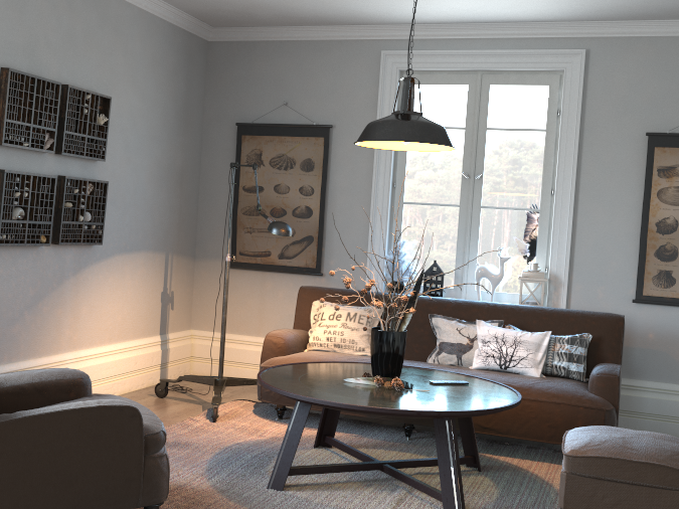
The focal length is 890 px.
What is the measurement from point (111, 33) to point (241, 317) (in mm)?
2397

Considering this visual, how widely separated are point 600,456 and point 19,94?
137 inches

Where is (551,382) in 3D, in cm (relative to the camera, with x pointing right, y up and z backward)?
(121, -73, -514)

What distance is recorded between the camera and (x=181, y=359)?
691 cm

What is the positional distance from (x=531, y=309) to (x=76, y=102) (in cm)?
310

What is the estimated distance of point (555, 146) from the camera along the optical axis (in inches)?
248

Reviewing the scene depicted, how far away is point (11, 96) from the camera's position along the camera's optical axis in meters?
4.74

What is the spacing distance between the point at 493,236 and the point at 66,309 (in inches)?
117

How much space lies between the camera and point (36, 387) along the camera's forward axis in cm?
369

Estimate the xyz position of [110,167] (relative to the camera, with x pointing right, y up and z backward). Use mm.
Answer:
(-1513, 574, -5831)

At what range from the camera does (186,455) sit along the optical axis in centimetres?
457

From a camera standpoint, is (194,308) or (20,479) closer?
(20,479)

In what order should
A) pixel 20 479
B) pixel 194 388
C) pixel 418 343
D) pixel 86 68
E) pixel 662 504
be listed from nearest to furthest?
1. pixel 20 479
2. pixel 662 504
3. pixel 86 68
4. pixel 418 343
5. pixel 194 388

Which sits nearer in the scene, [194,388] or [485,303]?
[485,303]

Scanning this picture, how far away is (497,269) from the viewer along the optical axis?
6410 millimetres

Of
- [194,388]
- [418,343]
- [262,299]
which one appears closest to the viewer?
[418,343]

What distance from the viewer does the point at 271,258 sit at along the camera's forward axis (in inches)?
270

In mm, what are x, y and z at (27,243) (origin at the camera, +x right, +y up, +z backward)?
(-1764, 60, -4977)

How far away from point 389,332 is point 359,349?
1.42 meters

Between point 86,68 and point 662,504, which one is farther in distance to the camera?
point 86,68

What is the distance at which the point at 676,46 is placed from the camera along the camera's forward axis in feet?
19.7

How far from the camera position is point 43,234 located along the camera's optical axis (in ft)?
16.8

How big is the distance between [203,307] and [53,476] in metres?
3.98
